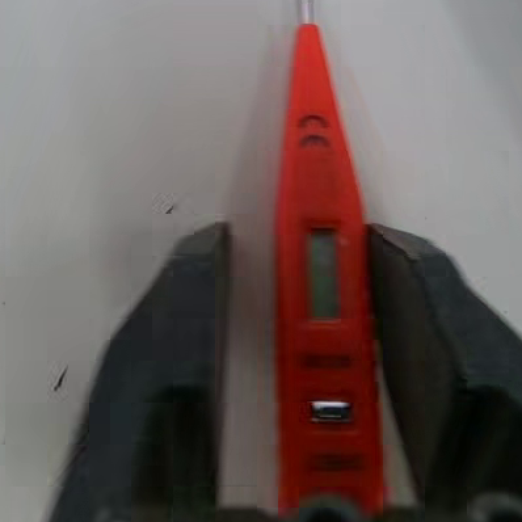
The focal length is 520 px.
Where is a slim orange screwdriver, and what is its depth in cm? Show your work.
Pixel: (316, 255)
Edge pixels: (276, 245), (365, 243)
Span in the image = √((365 - 276)² + (245 - 243)²) = 89 px
Actual span ≈ 1.7 cm
Depth = focal length · actual span / span in the image = 520 · 1.7 / 89 = 9.9 cm
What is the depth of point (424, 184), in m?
0.101
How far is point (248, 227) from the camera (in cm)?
10.0
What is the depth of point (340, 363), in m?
0.087
